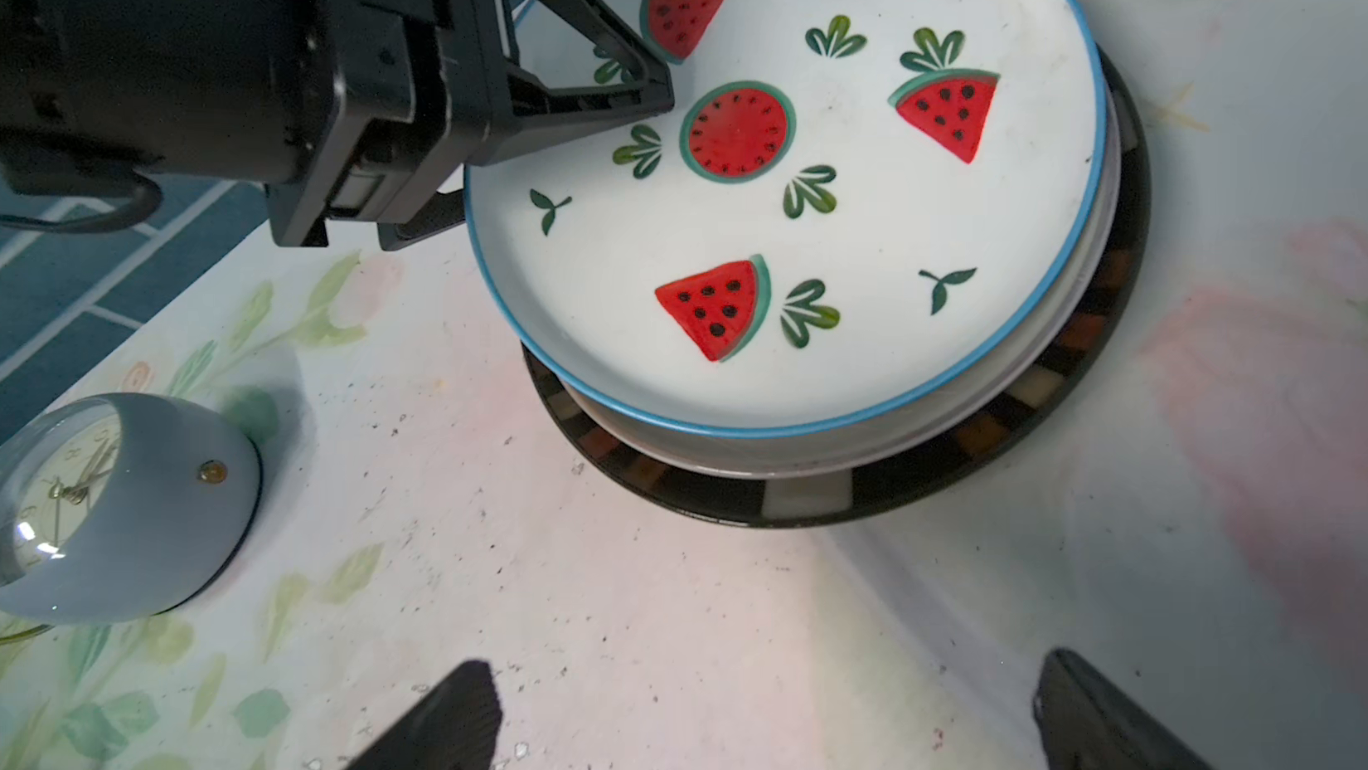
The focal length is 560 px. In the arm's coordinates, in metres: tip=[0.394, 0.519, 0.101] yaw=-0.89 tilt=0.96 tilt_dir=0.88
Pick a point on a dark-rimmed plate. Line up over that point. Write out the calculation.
Dark-rimmed plate: at (809, 504)
Where the gripper would land: (829, 678)
Error right in the picture ≈ 0.001 m
Error up in the picture ≈ 0.042 m
Picture right, in the arm's axes = (cos(yaw), sin(yaw)) = (cos(-0.89), sin(-0.89)) = (0.629, -0.777)
Picture up, in the arm's axes = (-sin(yaw), cos(yaw)) = (0.777, 0.629)
Move = error right * picture right + error up * picture up = 0.001 * (0.629, -0.777) + 0.042 * (0.777, 0.629) = (0.033, 0.026) m
New position = tip + move = (0.394, 0.519) + (0.033, 0.026) = (0.427, 0.545) m
Distance to move = sqrt(0.033^2 + 0.026^2) = 0.042 m
Already lined up (within 0.02 m)? 0.042 >= 0.02, so no
